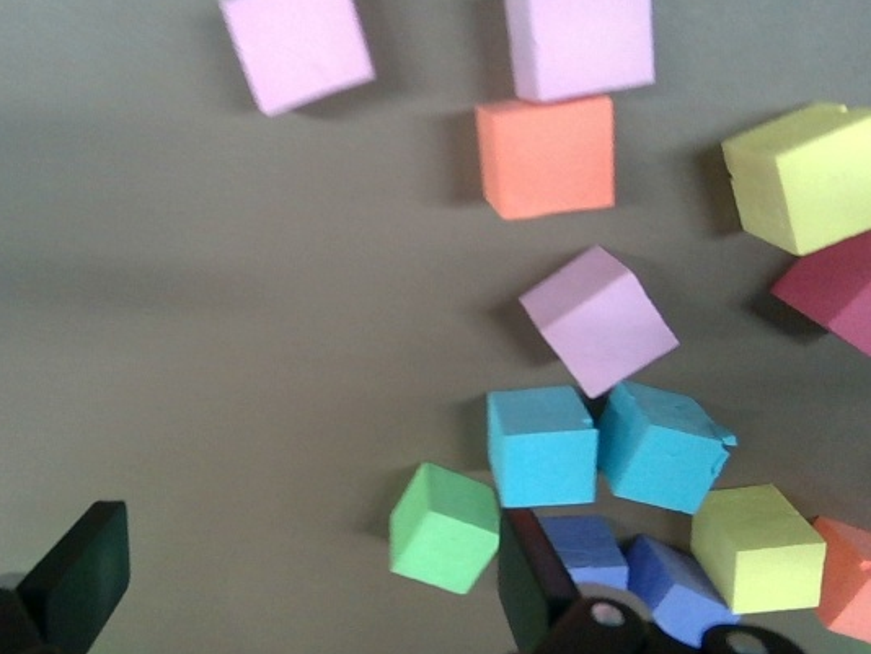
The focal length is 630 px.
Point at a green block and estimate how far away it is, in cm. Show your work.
Pixel: (447, 527)
Edge pixels: (427, 582), (462, 475)
Span in the image = √((462 − 427)² + (582 − 475)²) = 113 px
Actual span ≈ 8.2 cm
Depth = focal length × actual span / span in the image = 630 × 8.2 / 113 = 45.7 cm
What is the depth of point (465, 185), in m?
0.414
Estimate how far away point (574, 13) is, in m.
0.320
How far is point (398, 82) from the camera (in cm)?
39.3
